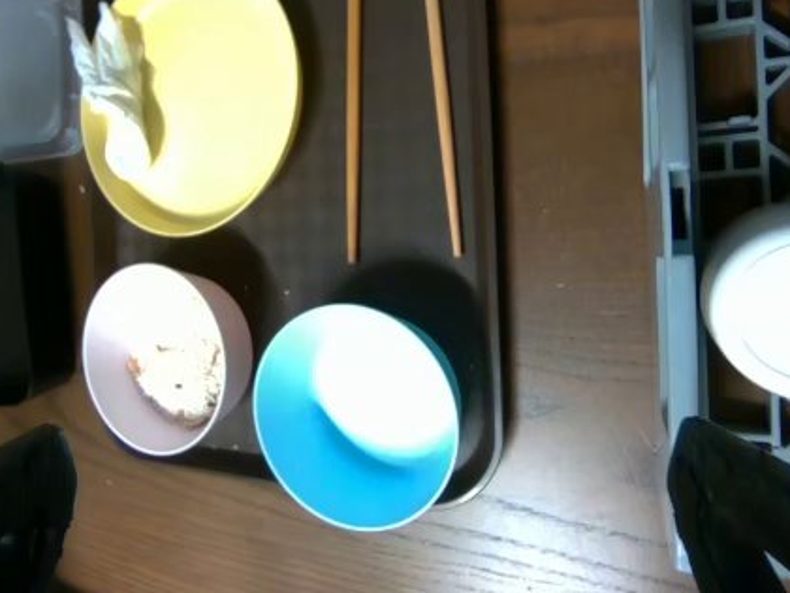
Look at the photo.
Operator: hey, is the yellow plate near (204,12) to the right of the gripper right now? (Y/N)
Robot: N
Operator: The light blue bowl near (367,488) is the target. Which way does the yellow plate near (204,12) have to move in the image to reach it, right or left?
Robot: Right
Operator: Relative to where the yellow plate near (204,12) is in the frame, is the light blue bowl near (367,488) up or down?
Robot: Down
